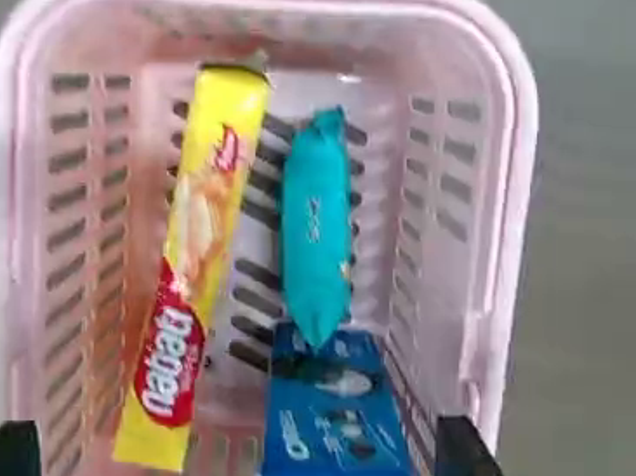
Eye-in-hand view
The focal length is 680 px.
Of the blue pouch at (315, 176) and the yellow packet, which is farther away from the fingertips on the gripper? the blue pouch
Would a person carrying the basket at (98, 54) over to the blue pouch have to move it toward the right or the left side of the photo? right
For the blue pouch to reach the basket at (98, 54), which vertical direction in the image does it need to move? up
i'm wondering: would 3 inches forward take the fingertips past the basket at (98, 54)? Return a boolean. false
